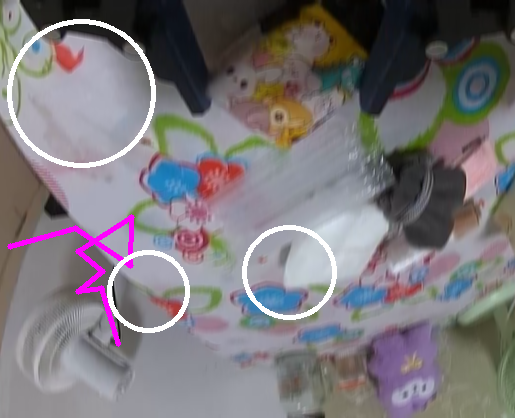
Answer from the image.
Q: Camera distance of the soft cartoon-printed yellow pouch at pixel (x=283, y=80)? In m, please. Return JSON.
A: {"answer_m": 0.104}
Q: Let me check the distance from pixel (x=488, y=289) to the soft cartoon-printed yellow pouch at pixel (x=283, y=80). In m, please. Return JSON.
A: {"answer_m": 0.575}
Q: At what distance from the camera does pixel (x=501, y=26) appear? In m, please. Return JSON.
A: {"answer_m": 0.052}
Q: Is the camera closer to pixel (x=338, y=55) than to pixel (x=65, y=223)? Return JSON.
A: {"answer": true}
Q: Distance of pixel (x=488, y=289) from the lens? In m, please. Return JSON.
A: {"answer_m": 0.432}
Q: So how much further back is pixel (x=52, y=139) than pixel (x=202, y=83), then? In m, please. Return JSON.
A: {"answer_m": 0.046}
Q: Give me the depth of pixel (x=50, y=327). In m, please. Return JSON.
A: {"answer_m": 0.472}
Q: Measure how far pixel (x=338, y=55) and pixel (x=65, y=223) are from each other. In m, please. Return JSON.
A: {"answer_m": 1.330}
